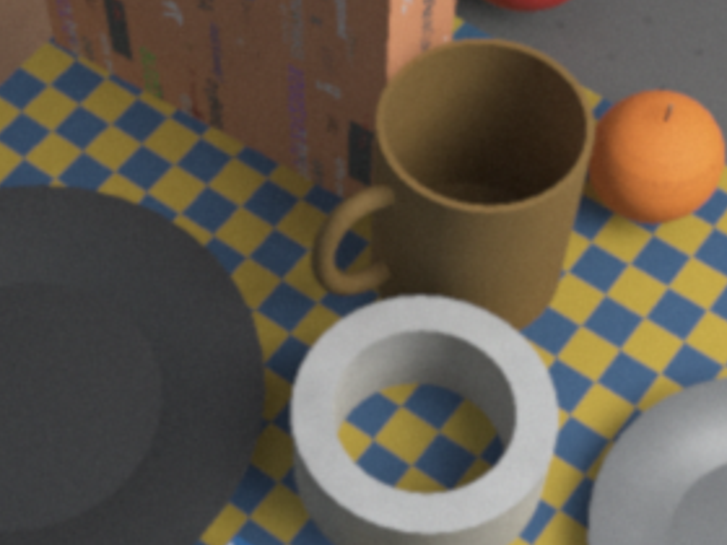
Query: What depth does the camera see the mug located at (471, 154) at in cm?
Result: 74.3 cm.
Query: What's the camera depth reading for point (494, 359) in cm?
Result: 66.1 cm.
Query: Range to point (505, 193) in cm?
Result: 76.0 cm.
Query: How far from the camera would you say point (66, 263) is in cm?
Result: 73.0 cm.
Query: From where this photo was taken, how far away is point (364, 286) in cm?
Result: 70.3 cm.
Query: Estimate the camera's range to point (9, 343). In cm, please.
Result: 71.0 cm.
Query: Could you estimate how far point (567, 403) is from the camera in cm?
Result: 70.5 cm.
